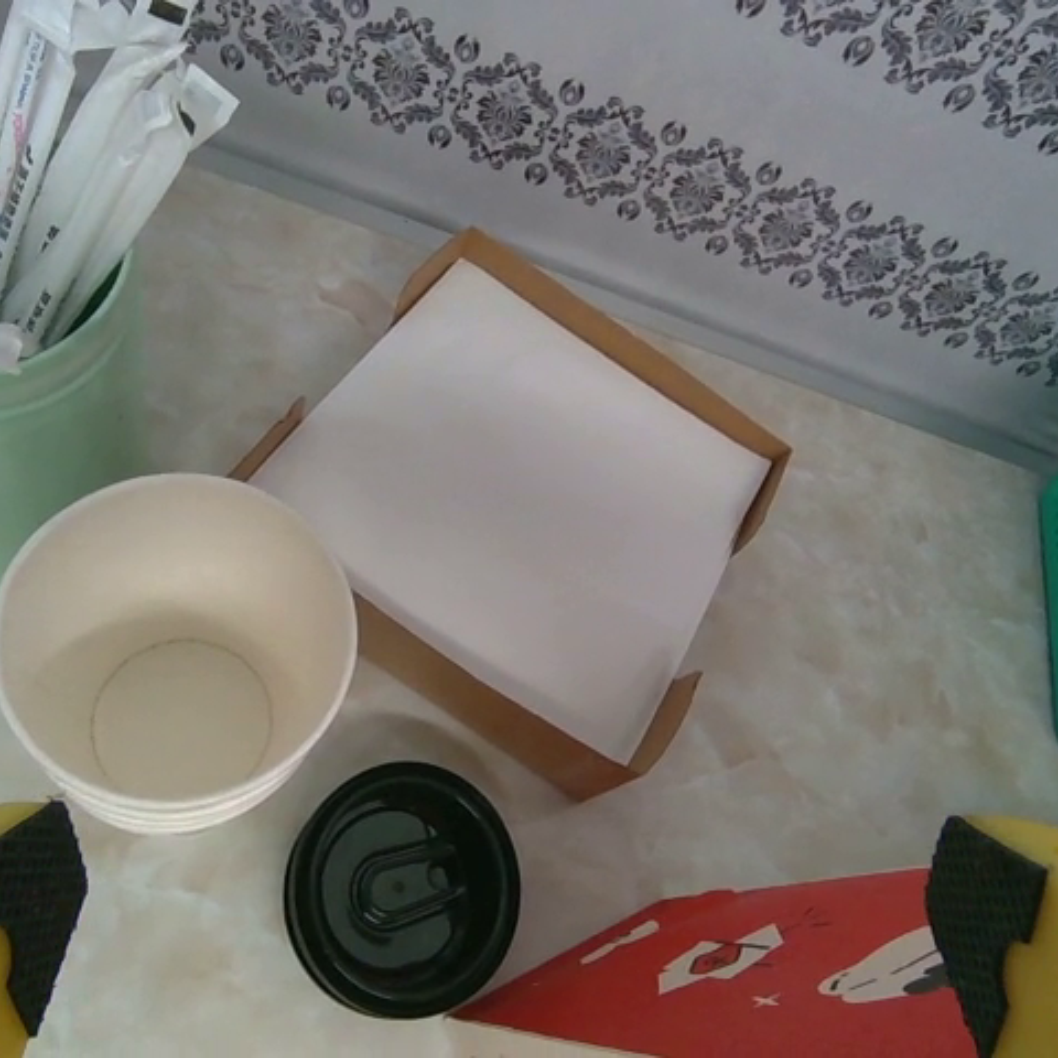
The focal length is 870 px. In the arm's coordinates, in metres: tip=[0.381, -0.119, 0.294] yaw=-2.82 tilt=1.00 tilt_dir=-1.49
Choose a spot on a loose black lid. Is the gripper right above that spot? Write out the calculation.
Loose black lid: pixel (404, 887)
Where the gripper would land: (246, 958)
Error right in the image ≈ 0.055 m
Error up in the image ≈ 0.026 m
Image right, in the arm's axes = (cos(yaw), sin(yaw)) = (cos(-2.82), sin(-2.82)) = (-0.949, -0.316)
Image up, in the arm's axes = (-sin(yaw), cos(yaw)) = (0.316, -0.949)
Move = error right * image right + error up * image up = 0.055 * (-0.949, -0.316) + 0.026 * (0.316, -0.949) = (-0.044, -0.042) m
Target = tip + move = (0.381, -0.119) + (-0.044, -0.042) = (0.337, -0.161) m
Length of the move = sqrt((-0.044)^2 + (-0.042)^2) = 0.061 m
Lined up (within 0.02 m)? 0.061 >= 0.02, so no
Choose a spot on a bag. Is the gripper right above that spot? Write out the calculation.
Bag: pixel (757, 981)
Where the gripper would land: (246, 958)
Error right in the image ≈ 0.115 m
Error up in the image ≈ -0.009 m
Image right, in the arm's axes = (cos(yaw), sin(yaw)) = (cos(-2.82), sin(-2.82)) = (-0.949, -0.316)
Image up, in the arm's axes = (-sin(yaw), cos(yaw)) = (0.316, -0.949)
Move = error right * image right + error up * image up = 0.115 * (-0.949, -0.316) + (-0.009) * (0.316, -0.949) = (-0.112, -0.028) m
Target = tip + move = (0.381, -0.119) + (-0.112, -0.028) = (0.269, -0.147) m
Length of the move = sqrt((-0.112)^2 + (-0.028)^2) = 0.115 m
Lined up (within 0.02 m)? 0.115 >= 0.02, so no
